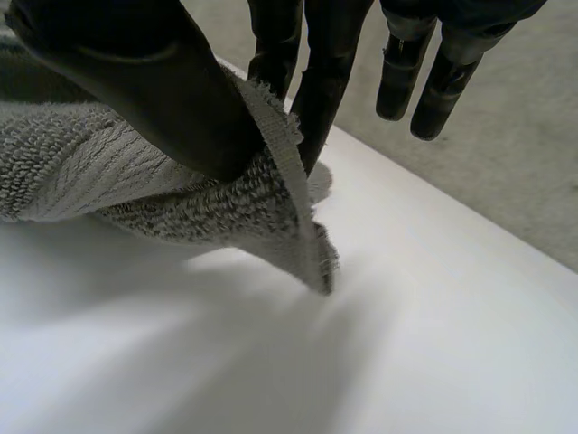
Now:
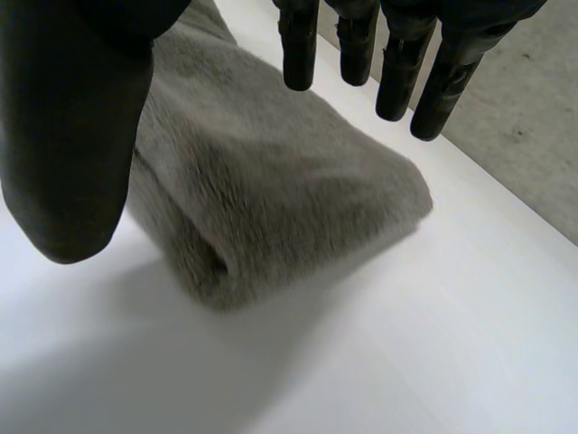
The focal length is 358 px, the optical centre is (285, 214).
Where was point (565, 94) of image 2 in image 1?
[475, 101]
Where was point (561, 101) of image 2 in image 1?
[473, 107]
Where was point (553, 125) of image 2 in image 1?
[471, 128]
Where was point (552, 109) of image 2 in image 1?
[467, 115]
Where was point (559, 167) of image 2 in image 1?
[485, 165]
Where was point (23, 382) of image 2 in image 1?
out of view
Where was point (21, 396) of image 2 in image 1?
out of view
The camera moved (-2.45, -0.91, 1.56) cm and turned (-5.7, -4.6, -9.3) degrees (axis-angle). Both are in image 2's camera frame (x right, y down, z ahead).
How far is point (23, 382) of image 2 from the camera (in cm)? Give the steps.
Match in image 1: out of view, so can't triangulate
Depth ≈ 19.1 cm
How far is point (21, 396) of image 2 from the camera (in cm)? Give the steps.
Match in image 1: out of view, so can't triangulate
Depth ≈ 18.9 cm
